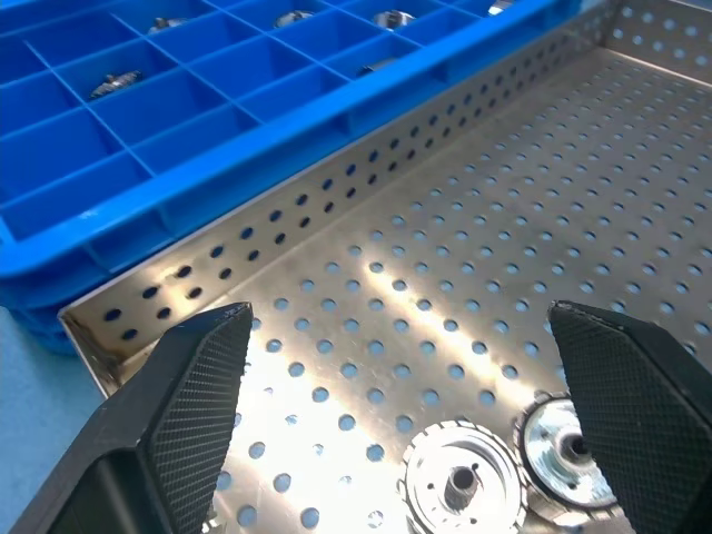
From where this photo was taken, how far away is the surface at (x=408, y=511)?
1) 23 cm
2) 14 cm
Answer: 2) 14 cm
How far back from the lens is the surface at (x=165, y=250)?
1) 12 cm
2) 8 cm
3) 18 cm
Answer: 3) 18 cm
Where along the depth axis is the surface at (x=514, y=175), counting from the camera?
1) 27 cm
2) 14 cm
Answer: 1) 27 cm
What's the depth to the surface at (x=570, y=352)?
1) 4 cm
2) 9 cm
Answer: 2) 9 cm
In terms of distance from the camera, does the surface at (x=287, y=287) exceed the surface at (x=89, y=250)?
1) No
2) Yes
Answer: 2) Yes
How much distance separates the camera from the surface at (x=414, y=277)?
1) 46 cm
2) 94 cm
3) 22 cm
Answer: 3) 22 cm
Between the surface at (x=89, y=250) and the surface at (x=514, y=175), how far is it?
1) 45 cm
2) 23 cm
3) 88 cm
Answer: 2) 23 cm
